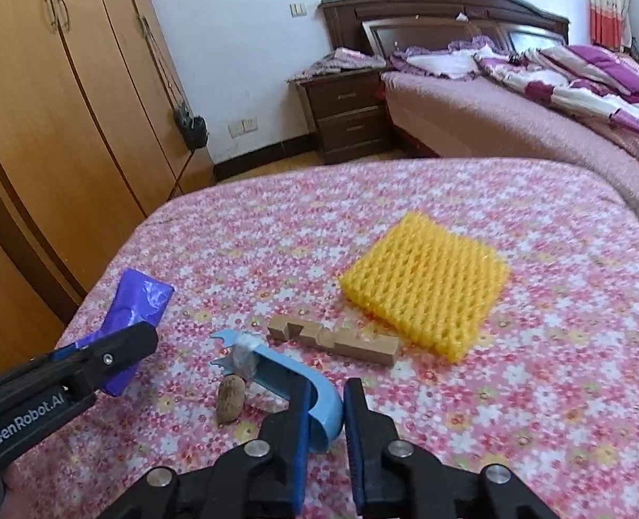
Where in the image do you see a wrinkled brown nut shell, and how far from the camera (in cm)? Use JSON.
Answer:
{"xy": [231, 405], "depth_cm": 14.8}

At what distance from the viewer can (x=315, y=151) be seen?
75.81 inches

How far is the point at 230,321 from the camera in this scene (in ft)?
0.668

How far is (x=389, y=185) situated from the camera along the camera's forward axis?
0.291 metres

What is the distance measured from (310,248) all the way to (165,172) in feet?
3.472

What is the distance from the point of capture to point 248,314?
20.5 centimetres

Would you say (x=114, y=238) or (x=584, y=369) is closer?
(x=584, y=369)

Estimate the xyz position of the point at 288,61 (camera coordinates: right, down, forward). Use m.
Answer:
(-0.186, -1.200, 1.667)

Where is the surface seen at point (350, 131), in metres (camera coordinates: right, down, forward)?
(0.166, -0.703, 1.653)

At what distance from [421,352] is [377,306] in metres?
0.034

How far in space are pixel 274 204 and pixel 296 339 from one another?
0.564ft

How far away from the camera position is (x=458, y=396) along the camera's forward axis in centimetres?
13.1

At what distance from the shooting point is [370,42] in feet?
5.077

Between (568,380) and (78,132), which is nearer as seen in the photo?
(568,380)

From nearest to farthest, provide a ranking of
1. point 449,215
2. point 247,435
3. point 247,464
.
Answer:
point 247,464 < point 247,435 < point 449,215

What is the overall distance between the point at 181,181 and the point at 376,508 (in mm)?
1390

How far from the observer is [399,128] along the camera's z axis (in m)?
1.566

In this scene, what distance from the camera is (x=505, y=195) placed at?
248 mm

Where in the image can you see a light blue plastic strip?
[289, 379]

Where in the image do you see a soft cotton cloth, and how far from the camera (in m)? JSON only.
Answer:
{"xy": [560, 362], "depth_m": 0.125}

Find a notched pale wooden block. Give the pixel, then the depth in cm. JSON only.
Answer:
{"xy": [335, 345], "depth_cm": 16.1}
